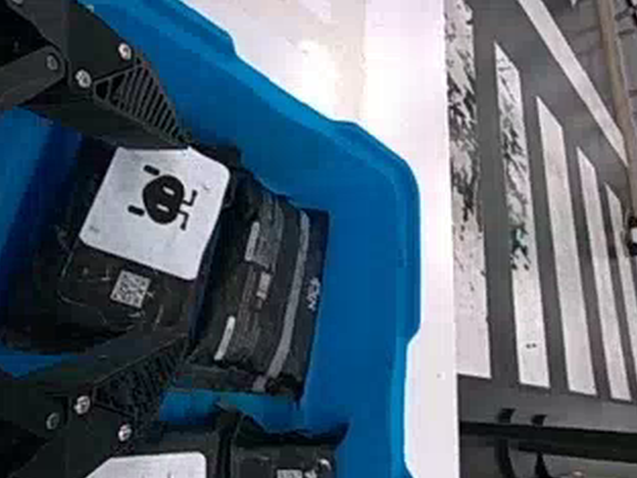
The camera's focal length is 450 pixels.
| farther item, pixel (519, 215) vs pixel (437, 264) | Pixel (519, 215). |
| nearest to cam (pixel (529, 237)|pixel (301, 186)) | Pixel (301, 186). |
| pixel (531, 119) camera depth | 315 cm. |
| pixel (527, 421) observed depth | 213 cm. |
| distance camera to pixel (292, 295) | 29 cm. |
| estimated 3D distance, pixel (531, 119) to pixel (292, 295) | 339 cm. |
